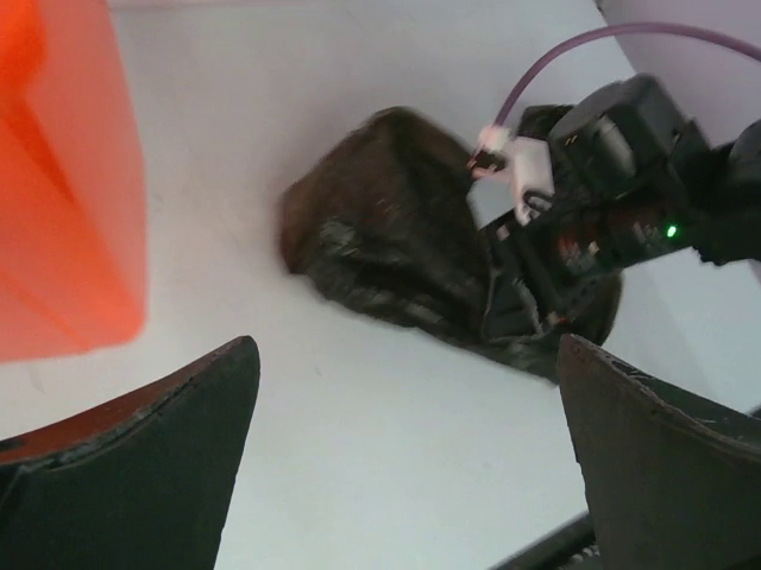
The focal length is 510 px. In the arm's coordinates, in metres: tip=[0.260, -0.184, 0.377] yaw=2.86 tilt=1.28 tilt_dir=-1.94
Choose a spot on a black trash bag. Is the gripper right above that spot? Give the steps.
Black trash bag: at (383, 242)
Spot straight below the gripper: (303, 450)
Offset right in the picture: about 0.048 m
Offset up in the picture: about 0.168 m
Picture right, in the arm's axes = (cos(yaw), sin(yaw)) = (cos(2.86), sin(2.86)) = (-0.961, 0.278)
Picture up, in the arm's axes = (-sin(yaw), cos(yaw)) = (-0.278, -0.961)
Move = offset right * picture right + offset up * picture up = 0.048 * (-0.961, 0.278) + 0.168 * (-0.278, -0.961) = (-0.093, -0.148) m
New position = tip + move = (0.260, -0.184) + (-0.093, -0.148) = (0.167, -0.332) m
Length of the move = sqrt((-0.093)^2 + (-0.148)^2) = 0.175 m
Lined up (within 0.02 m)? 0.175 >= 0.02, so no
